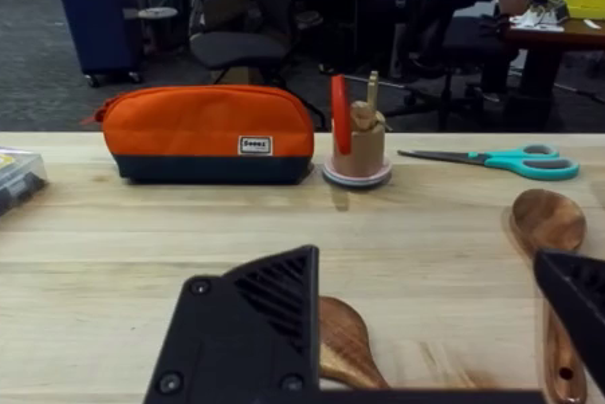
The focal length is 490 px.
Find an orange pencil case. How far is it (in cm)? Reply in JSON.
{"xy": [213, 134], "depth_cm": 53.9}
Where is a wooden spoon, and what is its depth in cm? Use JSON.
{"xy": [547, 219], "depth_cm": 48.8}
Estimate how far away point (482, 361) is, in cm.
36.0
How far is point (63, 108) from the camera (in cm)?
297.2
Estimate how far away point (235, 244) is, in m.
0.472
